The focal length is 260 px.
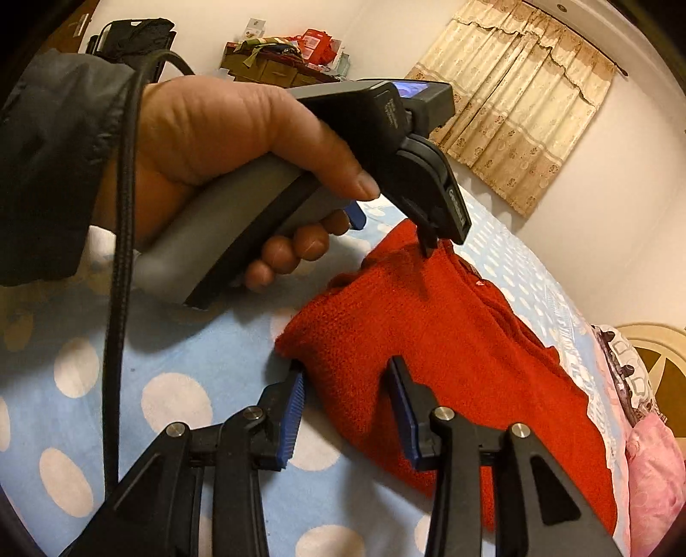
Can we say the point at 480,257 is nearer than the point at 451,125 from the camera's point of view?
Yes

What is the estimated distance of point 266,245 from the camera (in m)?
0.11

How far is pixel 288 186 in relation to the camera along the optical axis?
104 millimetres

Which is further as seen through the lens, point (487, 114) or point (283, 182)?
point (487, 114)

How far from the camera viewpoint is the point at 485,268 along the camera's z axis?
386 millimetres

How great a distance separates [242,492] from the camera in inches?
1.75

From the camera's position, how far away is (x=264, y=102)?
7.0cm

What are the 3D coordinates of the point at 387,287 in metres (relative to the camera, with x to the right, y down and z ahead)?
(0.023, -0.004, 0.148)

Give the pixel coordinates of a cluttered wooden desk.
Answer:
[274, 71]

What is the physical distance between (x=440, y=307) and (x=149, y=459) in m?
0.19

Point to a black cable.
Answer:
(120, 239)

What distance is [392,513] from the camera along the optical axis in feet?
0.28

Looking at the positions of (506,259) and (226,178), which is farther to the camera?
(506,259)

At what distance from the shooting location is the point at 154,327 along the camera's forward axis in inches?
3.78

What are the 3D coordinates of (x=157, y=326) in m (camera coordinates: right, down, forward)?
(-0.086, 0.014, 0.097)

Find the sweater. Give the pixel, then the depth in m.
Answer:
[437, 342], 0.155 m

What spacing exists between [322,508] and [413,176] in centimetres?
15.7

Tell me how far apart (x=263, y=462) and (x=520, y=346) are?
0.29 metres

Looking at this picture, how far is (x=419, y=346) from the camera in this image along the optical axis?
14.2 cm

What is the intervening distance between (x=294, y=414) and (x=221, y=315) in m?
0.06
